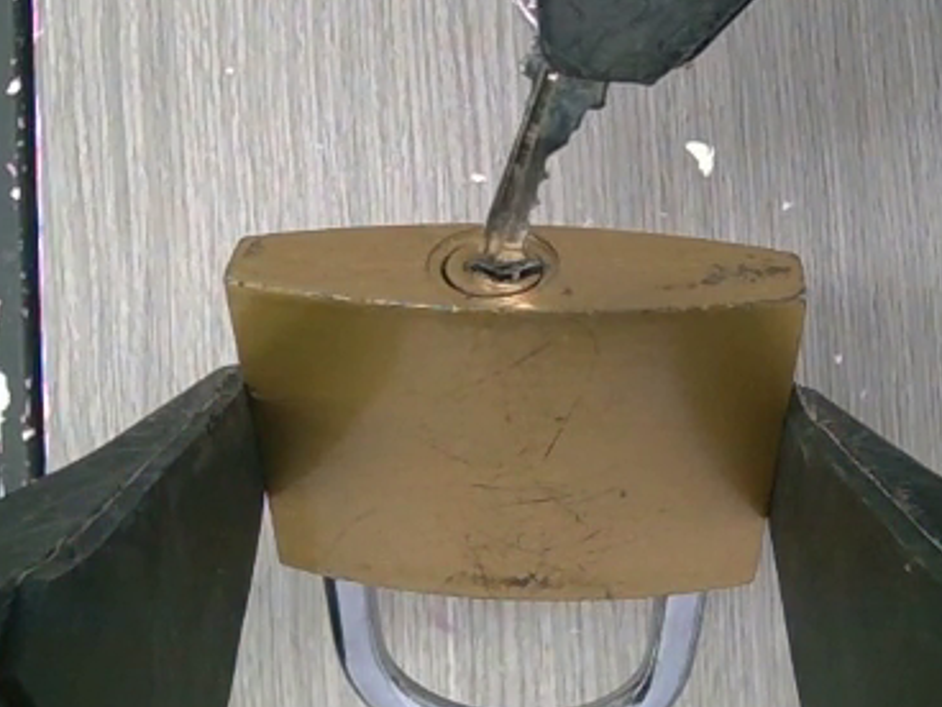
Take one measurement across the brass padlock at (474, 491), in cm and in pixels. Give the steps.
Real size ≈ 6.4 cm
Edge pixels: (270, 487), (767, 497)
Size in the image = √((767 − 270)² + (497 − 487)²) = 497 px
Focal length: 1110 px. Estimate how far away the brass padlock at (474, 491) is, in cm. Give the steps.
Depth = focal length × real size / size in the image = 1110 × 6.4 / 497 = 14.3 cm
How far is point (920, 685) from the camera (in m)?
0.093
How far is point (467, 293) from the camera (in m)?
0.124
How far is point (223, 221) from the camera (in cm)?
31.7
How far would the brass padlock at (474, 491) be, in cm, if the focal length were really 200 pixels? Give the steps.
Depth = focal length × real size / size in the image = 200 × 6.4 / 497 = 2.6 cm
